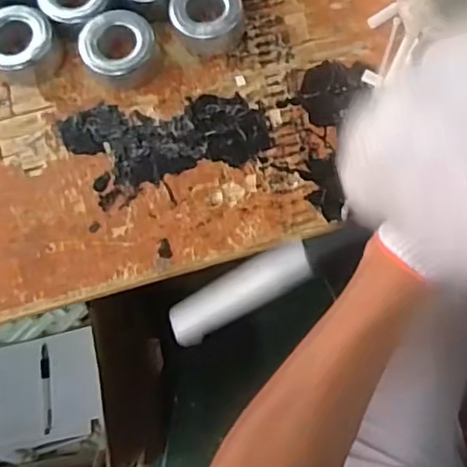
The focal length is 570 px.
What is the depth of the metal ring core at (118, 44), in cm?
49.1
